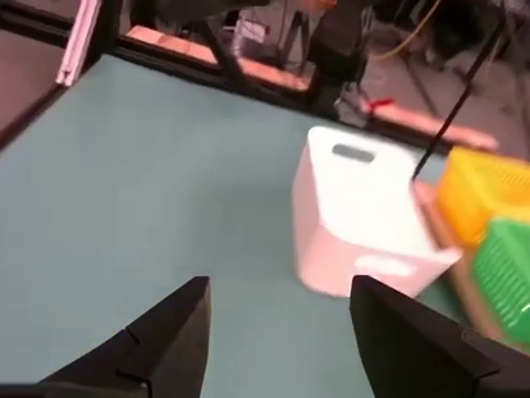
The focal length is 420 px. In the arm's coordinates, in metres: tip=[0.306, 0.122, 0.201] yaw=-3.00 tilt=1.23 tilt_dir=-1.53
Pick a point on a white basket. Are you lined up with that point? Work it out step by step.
White basket: pixel (365, 210)
Where the gripper would land if it went straight down: below the picture
Error right in the picture ≈ 0.147 m
Error up in the picture ≈ 0.263 m
Picture right, in the arm's axes = (cos(yaw), sin(yaw)) = (cos(-3.00), sin(-3.00)) = (-0.990, -0.141)
Picture up, in the arm's axes = (-sin(yaw), cos(yaw)) = (0.141, -0.990)
Move = error right × picture right + error up × picture up = 0.147 × (-0.990, -0.141) + 0.263 × (0.141, -0.990) = (-0.108, -0.281) m
Goal = tip + move = (0.306, 0.122) + (-0.108, -0.281) = (0.198, -0.159) m
Distance to move = √((-0.108)² + (-0.281)²) = 0.301 m
Lined up (within 0.02 m)? 0.301 ≥ 0.02, so no
